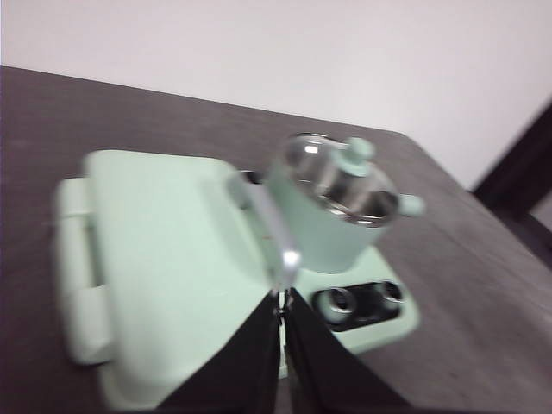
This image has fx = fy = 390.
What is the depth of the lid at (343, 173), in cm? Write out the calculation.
True size ≈ 15.0 cm
Opposite edges: (288, 140), (397, 206)
Apparent size = √((397 - 288)² + (206 - 140)²) = 127 px
Depth = focal length · true size / apparent size = 390 · 15.0 / 127 = 46.1 cm
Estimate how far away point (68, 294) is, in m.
0.292
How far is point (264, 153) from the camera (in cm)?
72.1
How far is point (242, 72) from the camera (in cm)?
78.3
